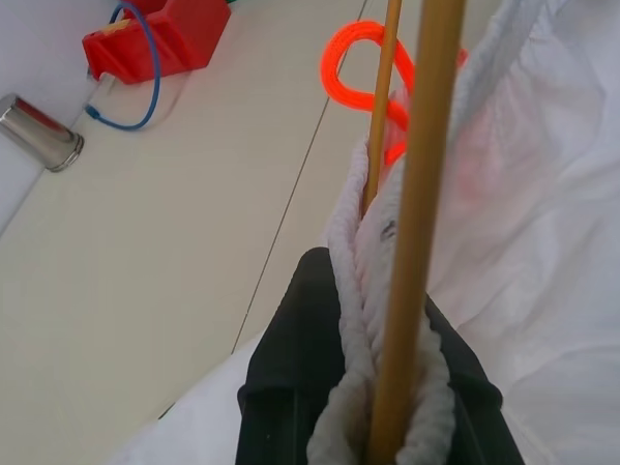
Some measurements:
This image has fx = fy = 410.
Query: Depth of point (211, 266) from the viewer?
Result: ~325 mm
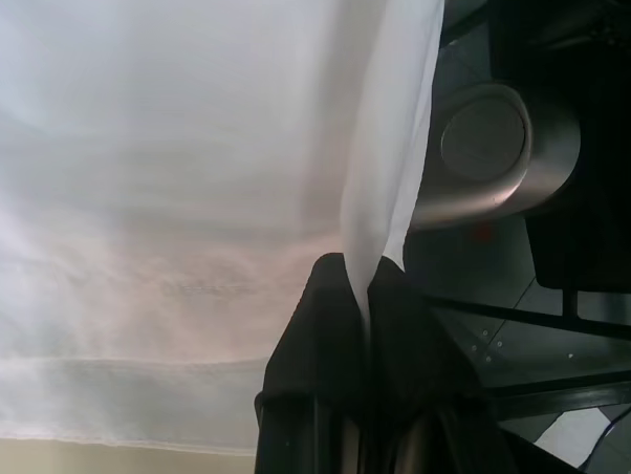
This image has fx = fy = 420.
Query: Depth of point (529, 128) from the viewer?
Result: ~275 mm
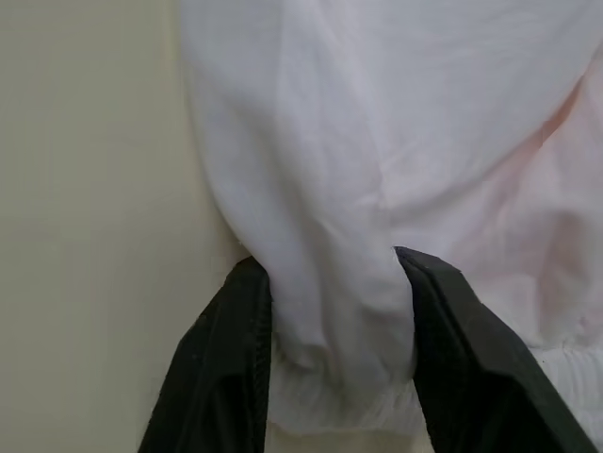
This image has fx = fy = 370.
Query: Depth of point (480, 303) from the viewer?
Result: ~70 mm
